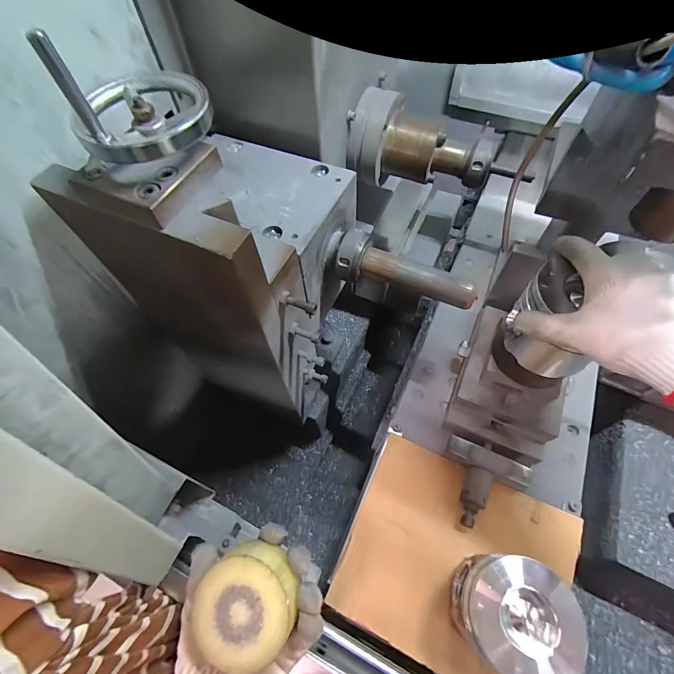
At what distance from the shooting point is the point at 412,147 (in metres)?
0.475

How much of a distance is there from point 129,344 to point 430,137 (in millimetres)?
494

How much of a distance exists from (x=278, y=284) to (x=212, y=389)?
44.0 centimetres

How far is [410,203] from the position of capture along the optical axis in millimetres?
717

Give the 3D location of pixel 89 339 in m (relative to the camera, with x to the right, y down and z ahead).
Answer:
(-0.295, 0.002, 0.413)

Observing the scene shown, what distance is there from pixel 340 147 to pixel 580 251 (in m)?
0.326

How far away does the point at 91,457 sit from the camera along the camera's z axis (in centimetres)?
23.7

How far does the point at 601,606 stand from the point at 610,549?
155 mm

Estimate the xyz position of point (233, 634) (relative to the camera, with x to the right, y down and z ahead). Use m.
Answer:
(-0.080, 0.230, 0.268)

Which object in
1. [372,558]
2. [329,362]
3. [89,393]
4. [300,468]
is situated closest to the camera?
[372,558]

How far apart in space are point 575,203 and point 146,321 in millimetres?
546

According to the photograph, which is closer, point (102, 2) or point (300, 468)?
point (102, 2)

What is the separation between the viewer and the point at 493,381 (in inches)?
16.95

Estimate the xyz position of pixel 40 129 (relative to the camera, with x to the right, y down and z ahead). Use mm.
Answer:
(-255, -179, 299)

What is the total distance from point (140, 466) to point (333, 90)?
0.438 metres

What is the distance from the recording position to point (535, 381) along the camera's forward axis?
1.323 feet

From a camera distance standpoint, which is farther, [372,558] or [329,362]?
[329,362]

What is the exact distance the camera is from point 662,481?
1.794 feet

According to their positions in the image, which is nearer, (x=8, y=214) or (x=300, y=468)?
(x=8, y=214)

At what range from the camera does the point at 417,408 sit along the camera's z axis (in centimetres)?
48.9

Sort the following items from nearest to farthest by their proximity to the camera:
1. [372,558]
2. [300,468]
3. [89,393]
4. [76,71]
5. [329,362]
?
[76,71], [372,558], [89,393], [329,362], [300,468]

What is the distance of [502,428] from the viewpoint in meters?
0.438

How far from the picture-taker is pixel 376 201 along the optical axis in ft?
2.185
